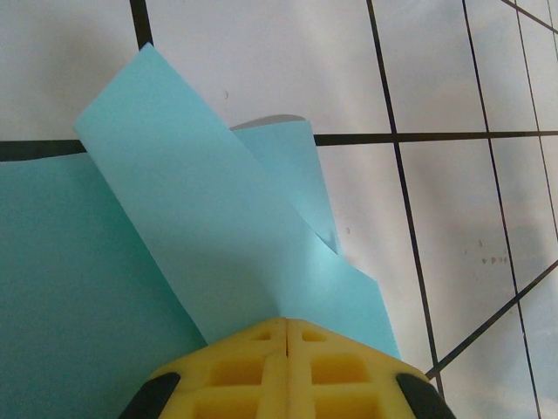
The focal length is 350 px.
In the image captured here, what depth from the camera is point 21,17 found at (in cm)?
6.9

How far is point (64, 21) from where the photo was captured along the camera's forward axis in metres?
0.07

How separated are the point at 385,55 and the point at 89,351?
150 millimetres

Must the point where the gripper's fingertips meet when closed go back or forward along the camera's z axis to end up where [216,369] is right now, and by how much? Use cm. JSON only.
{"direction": "back", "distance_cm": 2.3}

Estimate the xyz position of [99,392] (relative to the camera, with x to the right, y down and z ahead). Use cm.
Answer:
(-3.7, 3.7, 7.1)

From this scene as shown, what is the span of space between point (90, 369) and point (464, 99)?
0.21m

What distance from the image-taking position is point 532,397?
0.20m

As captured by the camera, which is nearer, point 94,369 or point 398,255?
point 94,369

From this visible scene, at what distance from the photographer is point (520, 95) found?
250 mm

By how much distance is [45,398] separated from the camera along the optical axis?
6.5 cm

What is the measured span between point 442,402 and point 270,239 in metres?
0.05

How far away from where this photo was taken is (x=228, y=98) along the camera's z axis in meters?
0.10

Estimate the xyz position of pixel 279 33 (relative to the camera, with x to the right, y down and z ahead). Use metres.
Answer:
(0.001, -0.058, 0.112)

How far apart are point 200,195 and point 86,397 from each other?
4.7 centimetres

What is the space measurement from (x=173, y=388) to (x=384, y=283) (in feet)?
0.30

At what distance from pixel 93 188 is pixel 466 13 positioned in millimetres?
234

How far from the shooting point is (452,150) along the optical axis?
0.577 ft

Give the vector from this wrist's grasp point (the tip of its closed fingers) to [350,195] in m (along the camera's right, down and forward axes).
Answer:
(0.025, -0.040, 0.030)

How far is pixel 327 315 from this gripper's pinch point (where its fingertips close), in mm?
15

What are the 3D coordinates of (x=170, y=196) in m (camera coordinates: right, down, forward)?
(-0.023, -0.003, 0.075)

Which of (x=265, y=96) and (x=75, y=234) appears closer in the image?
(x=75, y=234)

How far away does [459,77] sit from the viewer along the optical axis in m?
0.19

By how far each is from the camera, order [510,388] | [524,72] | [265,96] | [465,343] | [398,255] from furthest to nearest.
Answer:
1. [524,72]
2. [510,388]
3. [465,343]
4. [398,255]
5. [265,96]

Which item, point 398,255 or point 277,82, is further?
point 398,255

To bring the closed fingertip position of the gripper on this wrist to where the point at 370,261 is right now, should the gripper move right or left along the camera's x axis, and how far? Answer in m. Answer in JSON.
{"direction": "right", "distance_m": 0.033}

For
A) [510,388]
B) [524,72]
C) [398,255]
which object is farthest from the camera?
[524,72]

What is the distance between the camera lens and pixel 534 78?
0.904ft
